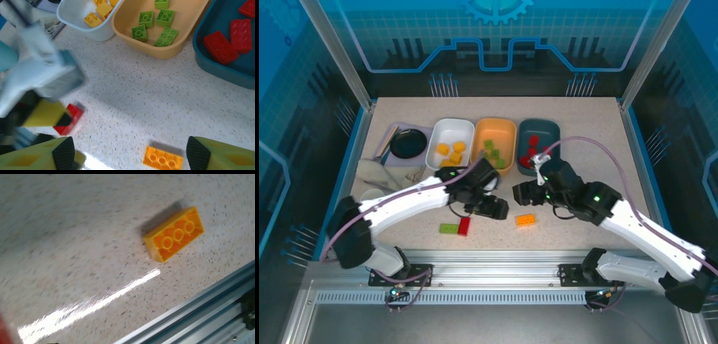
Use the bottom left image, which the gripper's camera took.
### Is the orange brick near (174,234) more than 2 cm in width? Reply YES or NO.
YES.

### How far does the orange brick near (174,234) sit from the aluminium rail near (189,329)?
14.9 cm.

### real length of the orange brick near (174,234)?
6.8 cm.

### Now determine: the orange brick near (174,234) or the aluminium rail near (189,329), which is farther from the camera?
The aluminium rail.

